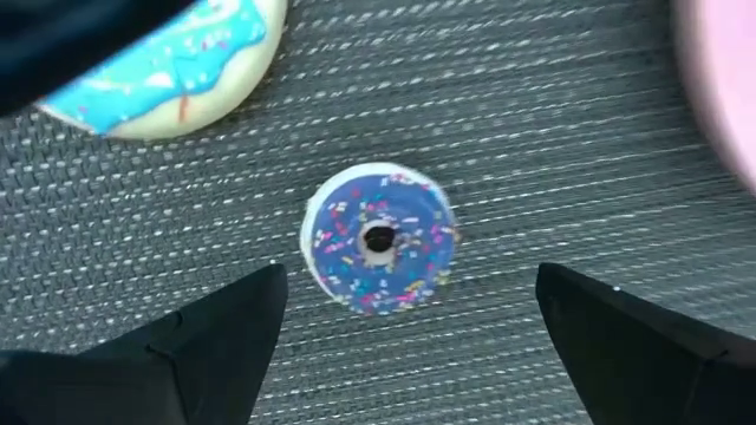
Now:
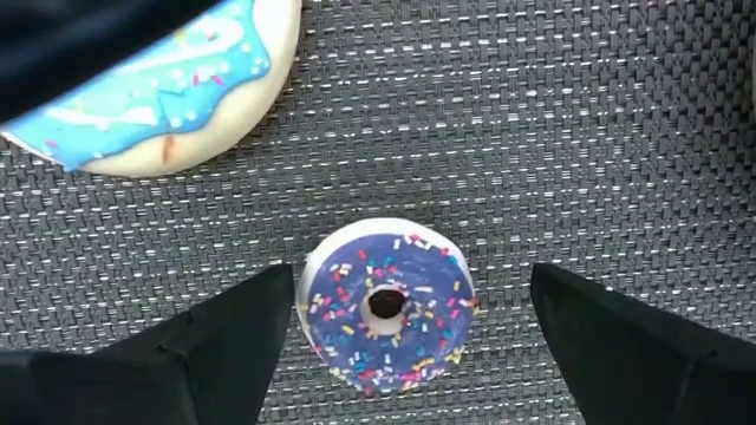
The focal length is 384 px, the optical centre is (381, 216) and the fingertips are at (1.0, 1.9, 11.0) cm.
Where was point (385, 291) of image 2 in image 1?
[378, 228]
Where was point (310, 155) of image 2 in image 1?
[304, 113]
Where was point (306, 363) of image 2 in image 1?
[312, 301]
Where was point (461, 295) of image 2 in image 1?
[442, 223]
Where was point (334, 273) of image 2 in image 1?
[333, 211]
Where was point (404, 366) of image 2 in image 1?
[398, 289]
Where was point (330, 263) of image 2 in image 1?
[328, 203]
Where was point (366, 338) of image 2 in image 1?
[364, 267]
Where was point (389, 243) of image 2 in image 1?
[377, 182]
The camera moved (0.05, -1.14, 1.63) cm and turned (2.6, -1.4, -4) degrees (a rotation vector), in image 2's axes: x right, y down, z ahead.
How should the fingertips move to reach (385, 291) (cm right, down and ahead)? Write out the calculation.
Same point in image 1: (378, 228)
Lens distortion: small
Corrected for the turn = (378, 228) rotated by (-2.6, 1.4, 4) degrees = (386, 246)
Parallax in y = 246 - 291 = -45 px
Pixels from centre = 246 - 216 = 30 px
Depth = (focal length * move down - pixels from centre * move ahead) / parallax = (384 * (-1.14) - 30 * 1.63) / (-45) = (-437.76 - 48.9) / (-45) = -486.66 / (-45) = 10.8 cm
Right of the camera = (x - centre x) * depth / focal length = (385 - 381) * 10.8 / 384 = 0.1 cm
Down from the camera = (y - centre y) * depth / focal length = (291 - 216) * 10.8 / 384 = 2.1 cm
Offset = (right, down, depth) - fingertips = (0.1, 2.1, 10.8) - (1.0, 1.9, 11.0) = (-0.9, 0.2, -0.2) cm
Between the fingers? yes
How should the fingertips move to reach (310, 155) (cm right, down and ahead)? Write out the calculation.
Same point in image 1: (304, 113)
Lens distortion: small
Corrected for the turn = (304, 113) rotated by (-2.6, 1.4, 4) degrees = (321, 127)
Parallax in y = 127 - 155 = -28 px
Pixels from centre = 127 - 216 = -89 px
Depth = (focal length * move down - pixels from centre * move ahead) / parallax = (384 * (-1.14) - (-89) * 1.63) / (-28) = (-437.76 - (-145.07)) / (-28) = -292.69 / (-28) = 10.5 cm
Right of the camera = (x - centre x) * depth / focal length = (310 - 381) * 10.5 / 384 = -1.9 cm
Down from the camera = (y - centre y) * depth / focal length = (155 - 216) * 10.5 / 384 = -1.7 cm
Offset = (right, down, depth) - fingertips = (-1.9, -1.7, 10.5) - (1.0, 1.9, 11.0) = (-2.9, -3.6, -0.5) cm
Between the fingers? no
